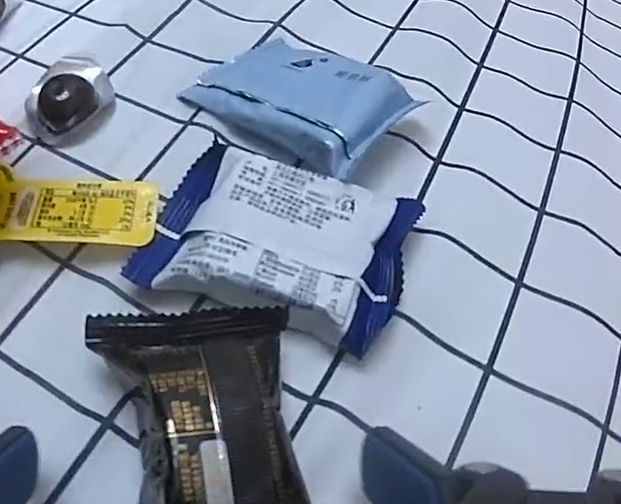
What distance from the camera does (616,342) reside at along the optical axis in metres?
0.21

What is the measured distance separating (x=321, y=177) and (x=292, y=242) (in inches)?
1.17

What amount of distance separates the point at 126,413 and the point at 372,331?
75mm

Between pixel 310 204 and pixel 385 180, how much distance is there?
0.143ft

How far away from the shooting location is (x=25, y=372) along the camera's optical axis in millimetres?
175

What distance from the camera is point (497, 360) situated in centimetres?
20.1

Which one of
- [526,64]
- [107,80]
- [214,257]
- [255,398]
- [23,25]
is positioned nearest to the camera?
[255,398]

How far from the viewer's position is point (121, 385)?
6.96 inches

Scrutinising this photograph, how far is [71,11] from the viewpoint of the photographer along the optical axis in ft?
0.92

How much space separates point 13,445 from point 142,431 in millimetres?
49

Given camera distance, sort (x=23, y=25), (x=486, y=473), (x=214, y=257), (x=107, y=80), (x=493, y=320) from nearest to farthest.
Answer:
(x=486, y=473) < (x=214, y=257) < (x=493, y=320) < (x=107, y=80) < (x=23, y=25)

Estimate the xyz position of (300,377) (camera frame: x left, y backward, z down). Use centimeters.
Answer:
(0.3, -18.7, 3.7)

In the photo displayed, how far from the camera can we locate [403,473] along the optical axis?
11.6 centimetres

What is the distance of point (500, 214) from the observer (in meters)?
0.24

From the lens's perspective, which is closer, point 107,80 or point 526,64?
point 107,80

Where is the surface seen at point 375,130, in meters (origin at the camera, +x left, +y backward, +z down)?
(-0.024, -0.221, -0.043)

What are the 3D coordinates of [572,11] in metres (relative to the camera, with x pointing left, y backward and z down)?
(-0.164, -0.343, -0.146)

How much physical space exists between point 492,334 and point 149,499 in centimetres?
12.4

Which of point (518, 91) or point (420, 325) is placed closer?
point (420, 325)

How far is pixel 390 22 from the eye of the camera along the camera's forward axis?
30.1 cm

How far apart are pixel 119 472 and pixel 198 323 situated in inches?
1.90

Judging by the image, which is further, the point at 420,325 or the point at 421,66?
the point at 421,66

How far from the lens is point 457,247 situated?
0.23 meters
